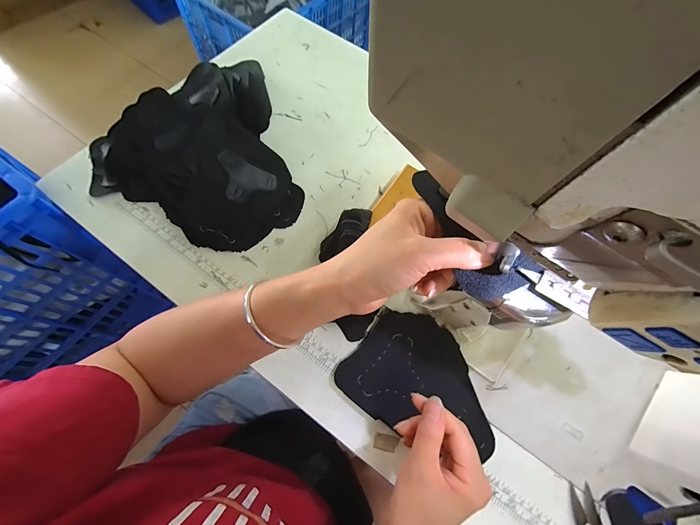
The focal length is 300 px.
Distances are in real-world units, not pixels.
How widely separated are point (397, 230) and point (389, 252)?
0.074 ft

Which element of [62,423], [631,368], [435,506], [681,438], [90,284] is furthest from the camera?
[90,284]

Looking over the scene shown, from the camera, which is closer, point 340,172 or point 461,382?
point 461,382

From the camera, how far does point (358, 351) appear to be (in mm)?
368

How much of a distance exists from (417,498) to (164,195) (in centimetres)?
44.4

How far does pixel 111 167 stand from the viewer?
429mm

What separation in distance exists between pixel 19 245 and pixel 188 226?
0.731ft

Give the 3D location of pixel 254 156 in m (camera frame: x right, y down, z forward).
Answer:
(-0.135, -0.150, 0.431)

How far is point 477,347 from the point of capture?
1.189 feet

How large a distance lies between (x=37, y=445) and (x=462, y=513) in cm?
28.4

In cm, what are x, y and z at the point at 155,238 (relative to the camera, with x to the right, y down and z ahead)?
(-26.9, -3.3, 42.0)

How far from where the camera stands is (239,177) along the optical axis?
0.418m

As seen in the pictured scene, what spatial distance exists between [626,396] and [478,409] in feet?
0.577

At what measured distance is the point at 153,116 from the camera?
0.421m

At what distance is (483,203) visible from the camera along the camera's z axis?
0.097 meters

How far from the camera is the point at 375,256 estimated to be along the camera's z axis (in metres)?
0.201

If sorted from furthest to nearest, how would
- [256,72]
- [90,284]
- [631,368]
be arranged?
[90,284], [256,72], [631,368]

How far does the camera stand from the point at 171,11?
4.989 feet

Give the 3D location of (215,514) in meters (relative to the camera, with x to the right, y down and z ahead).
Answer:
(-0.095, 0.178, 0.214)

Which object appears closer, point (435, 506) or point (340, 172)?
point (435, 506)

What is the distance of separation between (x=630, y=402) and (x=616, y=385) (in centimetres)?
2.2

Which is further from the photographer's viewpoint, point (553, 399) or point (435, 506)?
point (553, 399)

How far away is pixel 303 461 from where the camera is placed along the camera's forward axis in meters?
0.422
